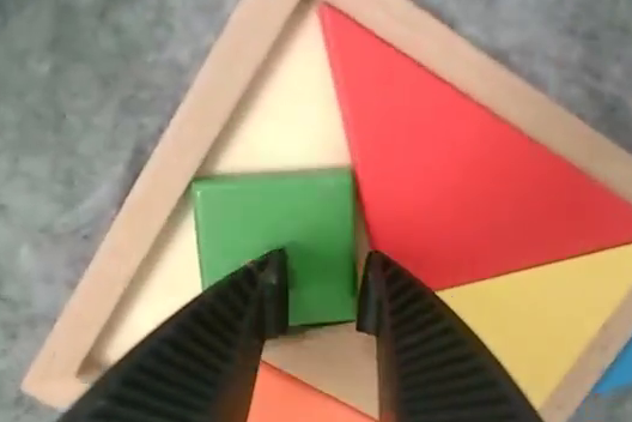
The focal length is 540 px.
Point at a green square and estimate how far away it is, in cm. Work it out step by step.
Pixel: (275, 224)
Edge pixels: (198, 255), (354, 245)
Size in the image = sqrt((354 - 198)**2 + (255 - 245)**2) = 156 px
Actual size ~ 3.6 cm
Depth = focal length * actual size / size in the image = 540 * 3.6 / 156 = 12.5 cm
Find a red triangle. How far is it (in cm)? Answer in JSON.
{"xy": [449, 160], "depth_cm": 12.2}
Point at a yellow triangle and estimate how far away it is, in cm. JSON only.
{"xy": [533, 308], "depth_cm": 13.0}
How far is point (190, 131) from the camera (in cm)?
11.9
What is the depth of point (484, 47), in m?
0.13
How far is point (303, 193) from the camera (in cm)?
12.1
